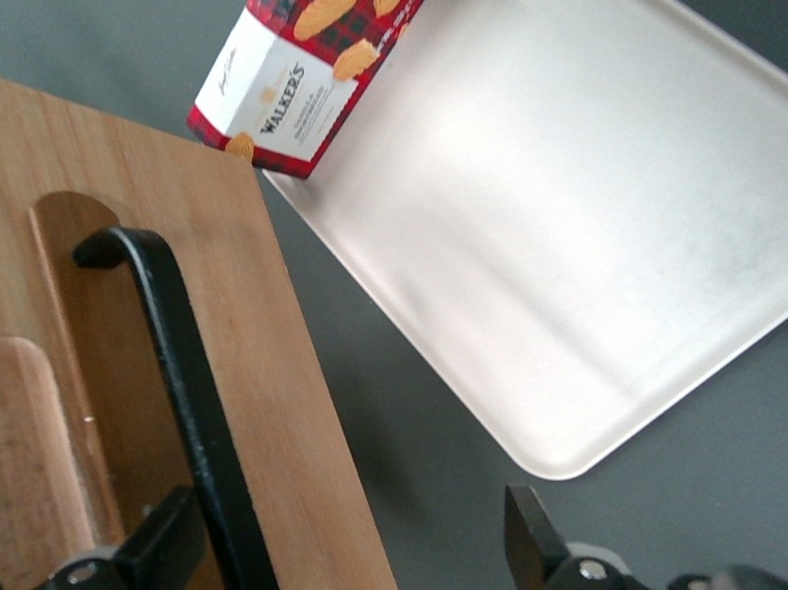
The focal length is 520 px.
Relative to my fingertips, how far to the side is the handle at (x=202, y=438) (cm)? left by 4.0
